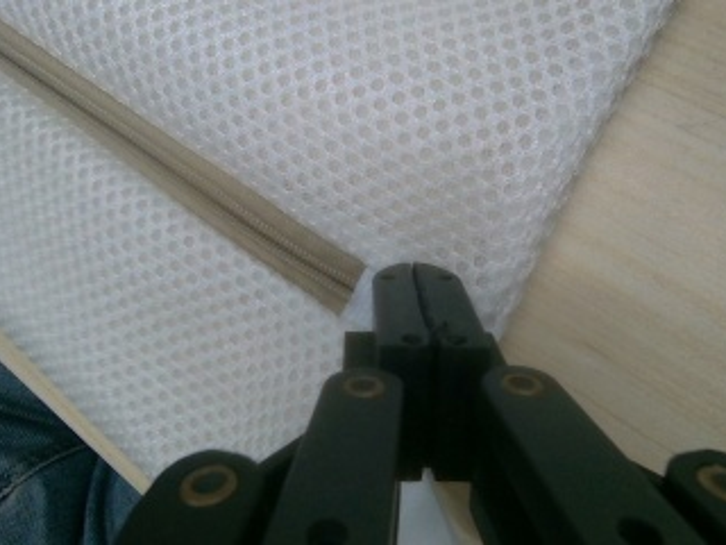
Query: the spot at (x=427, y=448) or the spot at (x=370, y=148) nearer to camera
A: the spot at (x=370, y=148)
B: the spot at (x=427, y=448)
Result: B
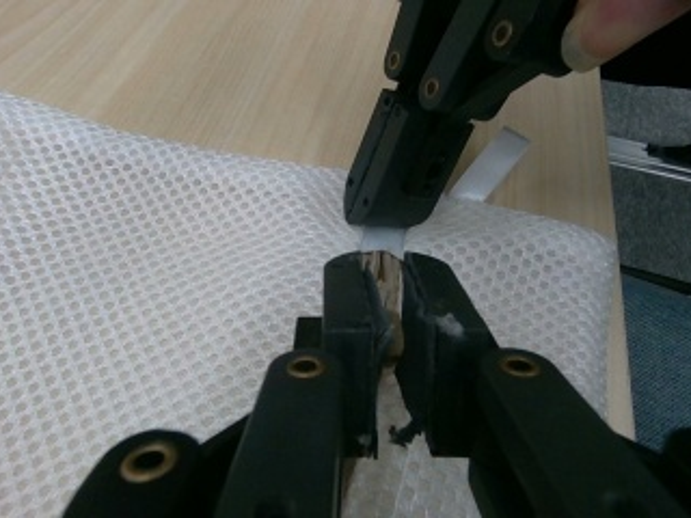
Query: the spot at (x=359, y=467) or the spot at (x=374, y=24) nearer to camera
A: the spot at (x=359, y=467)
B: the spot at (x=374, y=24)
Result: A
